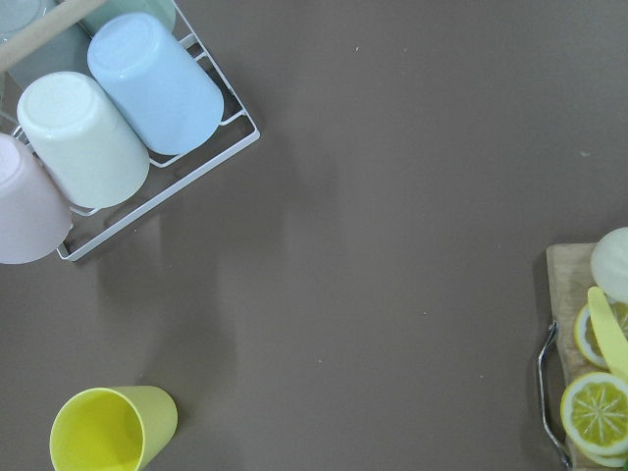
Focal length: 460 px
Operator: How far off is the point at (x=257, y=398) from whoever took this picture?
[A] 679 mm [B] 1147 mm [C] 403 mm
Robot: [C] 403 mm
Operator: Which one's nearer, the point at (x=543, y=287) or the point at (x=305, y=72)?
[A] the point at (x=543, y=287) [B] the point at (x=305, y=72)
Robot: [A] the point at (x=543, y=287)
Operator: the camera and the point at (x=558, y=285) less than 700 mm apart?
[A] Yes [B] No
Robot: [A] Yes
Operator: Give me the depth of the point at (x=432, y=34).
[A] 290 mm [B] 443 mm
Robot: [B] 443 mm
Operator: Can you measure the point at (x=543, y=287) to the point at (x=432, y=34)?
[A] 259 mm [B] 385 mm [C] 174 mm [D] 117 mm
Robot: [A] 259 mm
